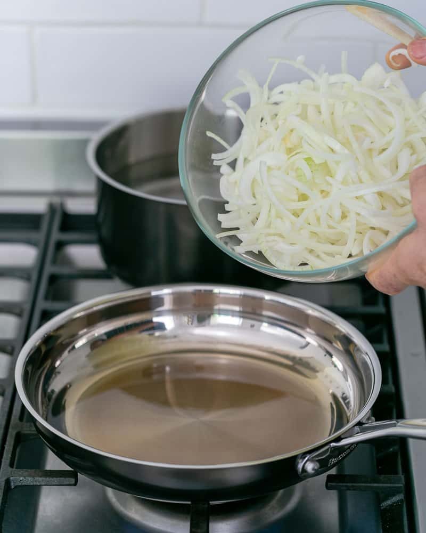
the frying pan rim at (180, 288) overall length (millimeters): 260
